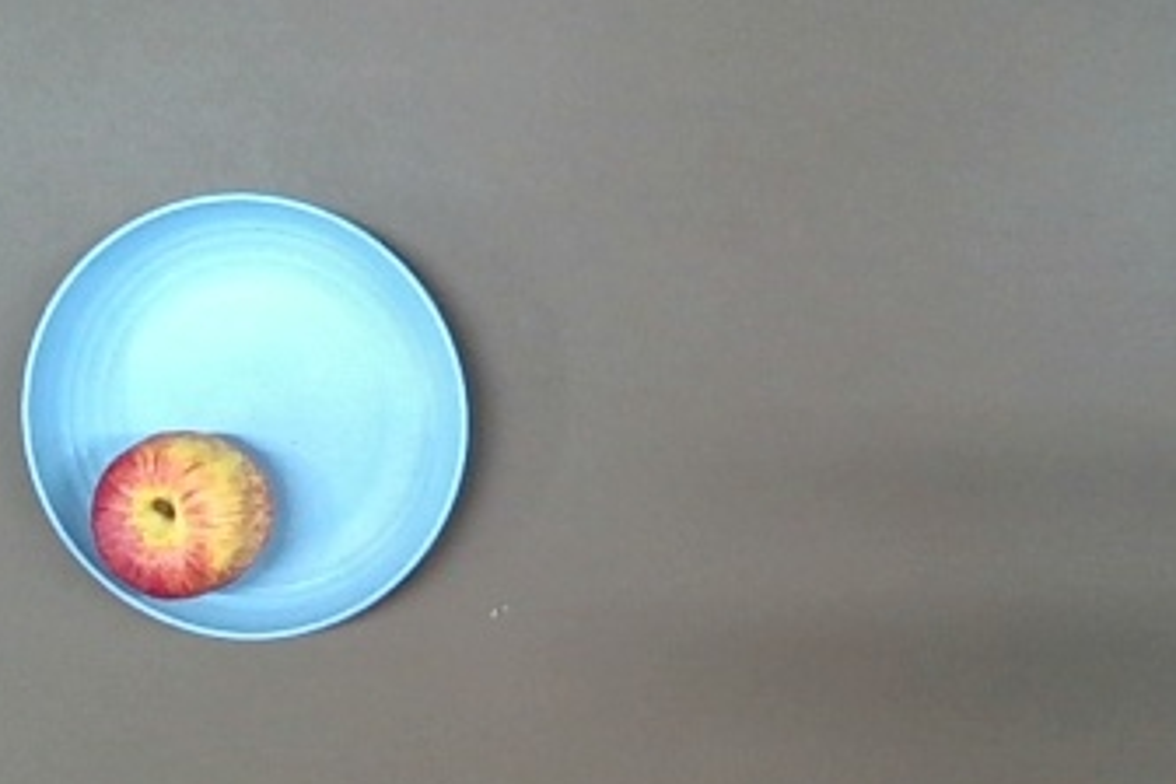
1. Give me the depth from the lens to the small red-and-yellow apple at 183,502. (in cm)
57.2
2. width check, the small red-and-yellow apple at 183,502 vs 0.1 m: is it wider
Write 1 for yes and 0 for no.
0
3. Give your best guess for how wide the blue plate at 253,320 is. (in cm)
20.0
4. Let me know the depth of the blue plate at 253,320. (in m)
0.616
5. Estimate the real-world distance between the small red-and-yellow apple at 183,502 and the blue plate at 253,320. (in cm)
9.4
